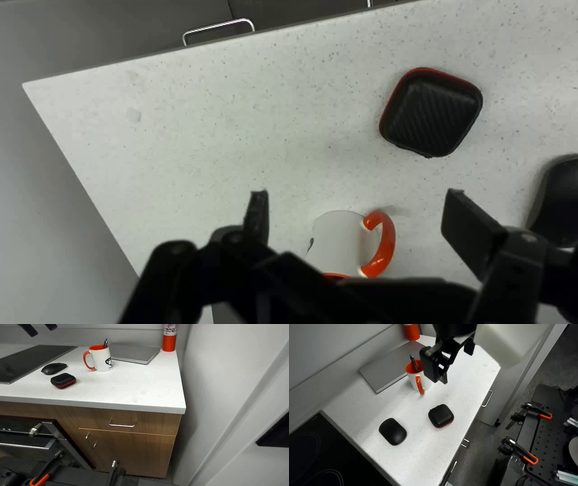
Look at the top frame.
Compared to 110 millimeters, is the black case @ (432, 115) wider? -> no
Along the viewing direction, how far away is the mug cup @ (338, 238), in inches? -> 14.0 inches
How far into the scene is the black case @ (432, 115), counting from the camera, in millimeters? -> 282 millimeters
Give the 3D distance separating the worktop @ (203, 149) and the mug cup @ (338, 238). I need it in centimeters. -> 19.0 centimeters
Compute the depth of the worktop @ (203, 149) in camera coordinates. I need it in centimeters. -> 39.8 centimeters
